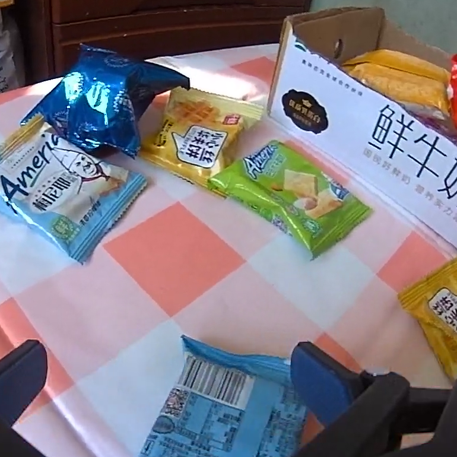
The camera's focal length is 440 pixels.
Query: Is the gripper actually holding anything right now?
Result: It doesn't appear to be holding anything; its jaws are open, with a packet lying between them.
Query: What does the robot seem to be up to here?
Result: It seems to be picking up snack packets from the table, perhaps to put them in the cardboard box.
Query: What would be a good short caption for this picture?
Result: Snack packets on a checked tablecloth
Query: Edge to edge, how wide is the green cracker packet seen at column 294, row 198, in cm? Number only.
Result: 8.2
